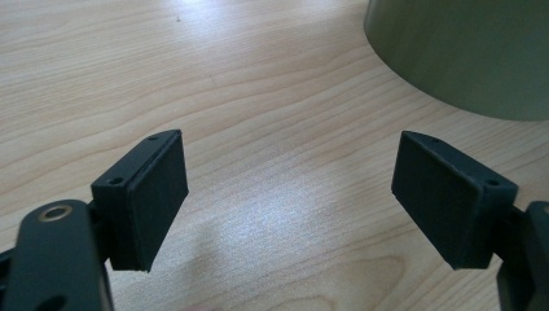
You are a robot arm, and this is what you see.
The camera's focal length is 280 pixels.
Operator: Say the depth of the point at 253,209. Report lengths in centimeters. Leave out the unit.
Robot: 13.0
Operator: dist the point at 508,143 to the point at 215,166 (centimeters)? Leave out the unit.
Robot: 16.5
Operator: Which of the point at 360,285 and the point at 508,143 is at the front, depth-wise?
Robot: point at 360,285
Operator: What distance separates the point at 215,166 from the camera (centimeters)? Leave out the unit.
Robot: 14.1
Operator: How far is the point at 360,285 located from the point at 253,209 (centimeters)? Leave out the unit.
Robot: 5.6
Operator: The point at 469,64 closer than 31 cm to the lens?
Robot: yep
